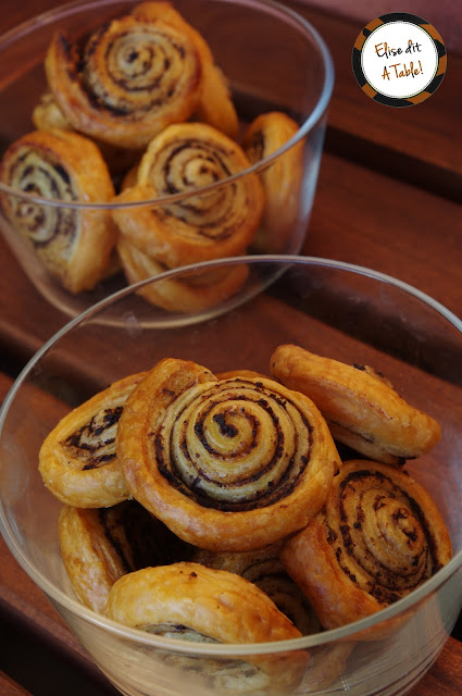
true width of the puff pastry pinwheel at pixel (224, 456) = 0.050 meters
